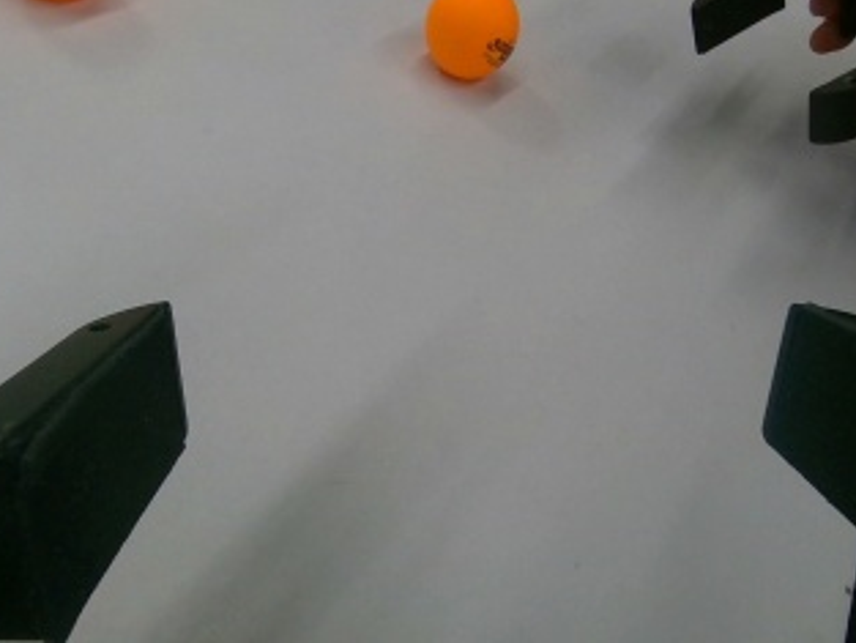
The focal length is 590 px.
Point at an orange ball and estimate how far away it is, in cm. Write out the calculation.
Position in the image: (471, 17)
Edges: (428, 34), (518, 34)
Apparent size = 518 - 428 = 90 px
Physical size ≈ 3.7 cm
Depth = focal length × physical size / apparent size = 590 × 3.7 / 90 = 24.3 cm
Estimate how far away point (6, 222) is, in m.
0.17
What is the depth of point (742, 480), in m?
0.18
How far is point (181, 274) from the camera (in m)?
0.18
